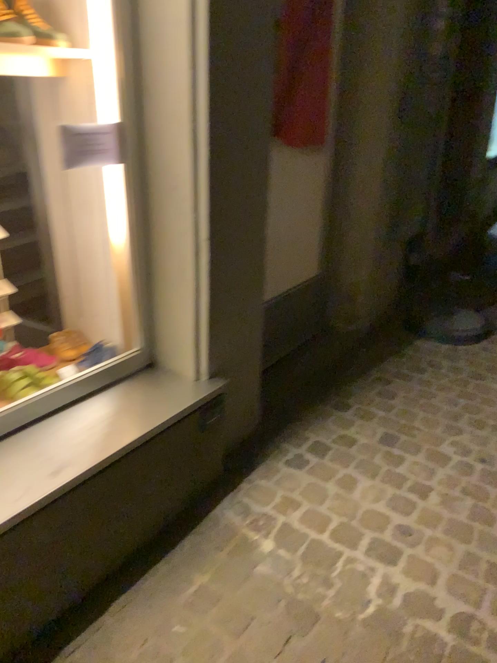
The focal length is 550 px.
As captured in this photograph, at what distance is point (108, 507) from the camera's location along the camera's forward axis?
5.06 feet

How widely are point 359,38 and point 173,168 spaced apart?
1.57 metres

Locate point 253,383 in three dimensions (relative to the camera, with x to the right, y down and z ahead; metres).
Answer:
(0.02, 0.23, 2.14)

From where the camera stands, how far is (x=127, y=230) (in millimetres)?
1827

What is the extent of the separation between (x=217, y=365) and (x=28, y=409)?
653 millimetres

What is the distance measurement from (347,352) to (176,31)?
1.85 metres

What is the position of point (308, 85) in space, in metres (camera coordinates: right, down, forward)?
(0.20, -0.78, 1.80)

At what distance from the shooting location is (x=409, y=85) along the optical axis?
8.87 ft

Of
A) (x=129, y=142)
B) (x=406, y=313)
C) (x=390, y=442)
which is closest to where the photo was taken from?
(x=129, y=142)

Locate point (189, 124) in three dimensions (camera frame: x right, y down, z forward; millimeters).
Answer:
(-171, -583, 1596)

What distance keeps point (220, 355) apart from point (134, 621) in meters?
0.87

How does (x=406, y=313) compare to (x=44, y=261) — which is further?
(x=406, y=313)

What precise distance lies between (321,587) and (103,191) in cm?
146

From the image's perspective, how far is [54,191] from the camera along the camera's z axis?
200cm

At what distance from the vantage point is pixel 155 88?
5.19 ft

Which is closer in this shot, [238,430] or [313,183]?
[238,430]

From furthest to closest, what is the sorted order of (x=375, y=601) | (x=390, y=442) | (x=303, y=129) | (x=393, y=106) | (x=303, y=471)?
1. (x=393, y=106)
2. (x=390, y=442)
3. (x=303, y=471)
4. (x=303, y=129)
5. (x=375, y=601)

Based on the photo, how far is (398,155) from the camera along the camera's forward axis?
2.81 metres

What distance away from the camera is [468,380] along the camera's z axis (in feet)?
8.51

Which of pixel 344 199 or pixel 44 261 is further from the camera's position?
pixel 344 199

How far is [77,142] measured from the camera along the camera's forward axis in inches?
63.4

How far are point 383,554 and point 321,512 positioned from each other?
0.79ft

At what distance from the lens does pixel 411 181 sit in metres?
2.88
